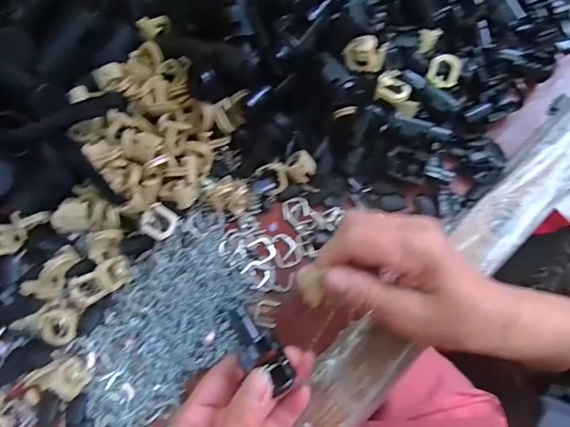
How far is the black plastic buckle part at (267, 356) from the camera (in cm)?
23.8
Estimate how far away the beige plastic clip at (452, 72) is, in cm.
32.8
